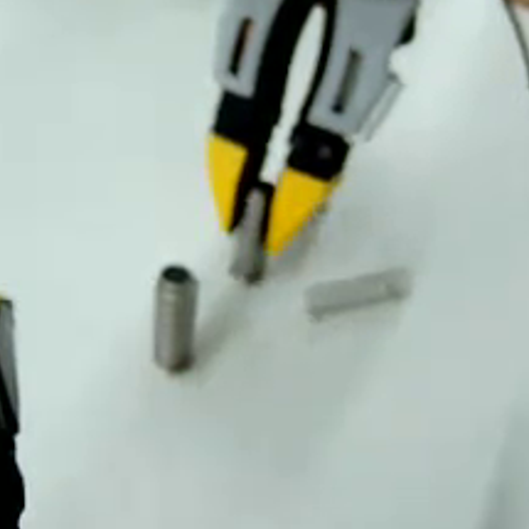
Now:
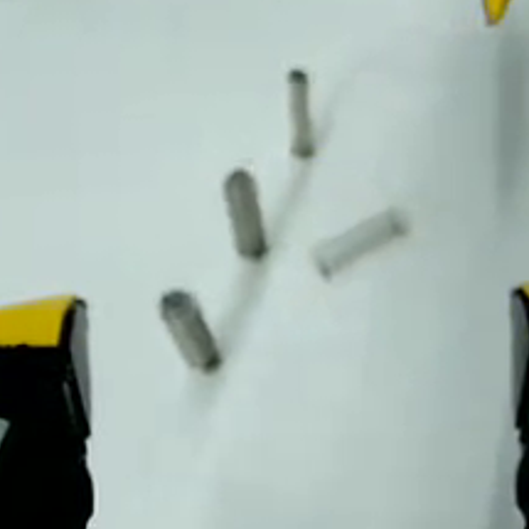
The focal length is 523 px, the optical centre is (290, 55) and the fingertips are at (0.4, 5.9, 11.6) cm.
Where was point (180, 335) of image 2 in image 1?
[165, 319]
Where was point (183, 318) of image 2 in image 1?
[177, 298]
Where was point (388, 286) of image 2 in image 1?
[378, 342]
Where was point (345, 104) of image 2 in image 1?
[361, 174]
